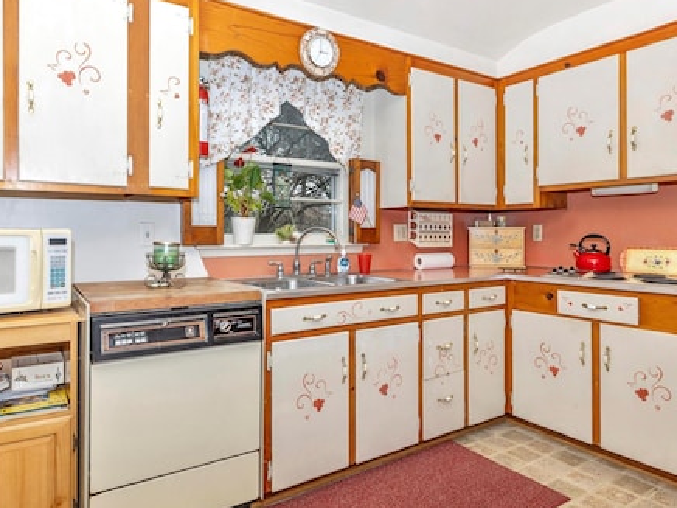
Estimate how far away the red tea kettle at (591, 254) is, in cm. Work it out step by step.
Endpoints: (591, 233), (591, 273)
Real size ≈ 23.7 cm
Apparent size = 273 − 233 = 40 px
Focal length ≈ 490 px
Depth = focal length × real size / apparent size = 490 × 23.7 / 40 = 290.3 cm
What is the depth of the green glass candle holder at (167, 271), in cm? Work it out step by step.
Endpoints: (145, 277), (185, 277)
Real size ≈ 17.7 cm
Apparent size = 185 − 145 = 40 px
Depth = focal length × real size / apparent size = 490 × 17.7 / 40 = 216.8 cm
